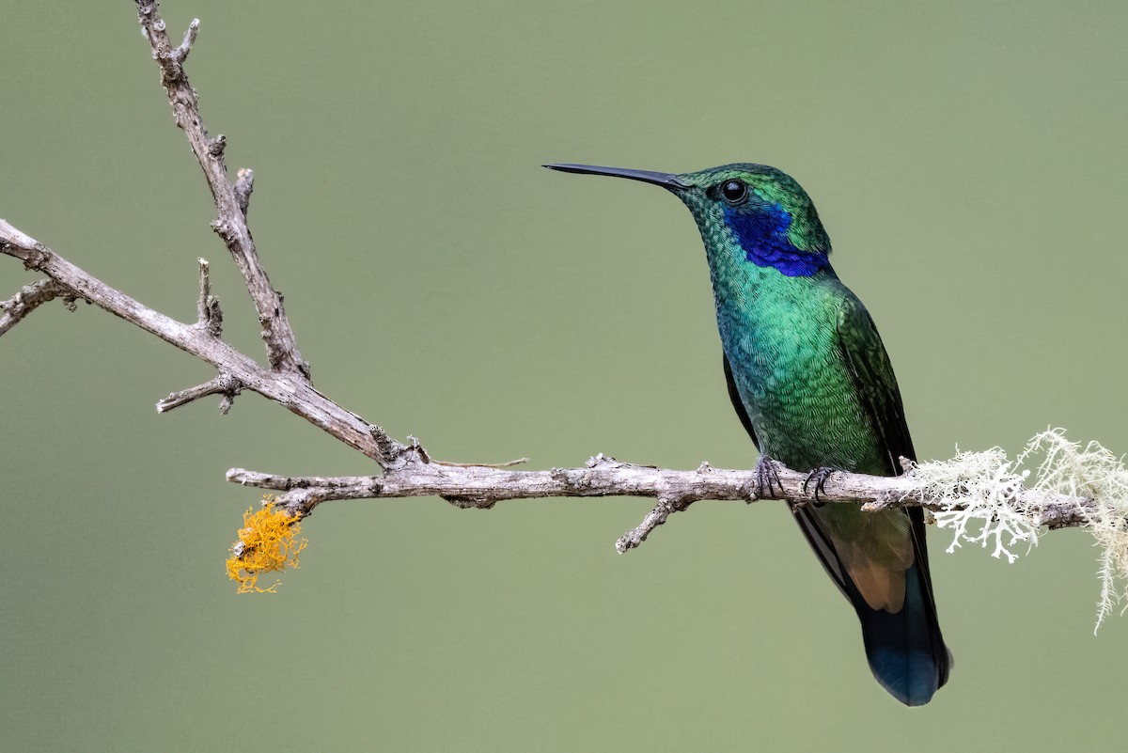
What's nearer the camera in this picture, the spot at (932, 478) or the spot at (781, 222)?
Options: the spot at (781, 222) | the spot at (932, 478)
the spot at (932, 478)
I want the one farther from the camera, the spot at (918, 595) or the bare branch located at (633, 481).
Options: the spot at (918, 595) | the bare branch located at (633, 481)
the spot at (918, 595)
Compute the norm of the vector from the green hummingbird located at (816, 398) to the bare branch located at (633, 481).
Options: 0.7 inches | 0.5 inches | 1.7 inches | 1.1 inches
1.7 inches
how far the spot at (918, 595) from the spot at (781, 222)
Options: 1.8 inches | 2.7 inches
2.7 inches
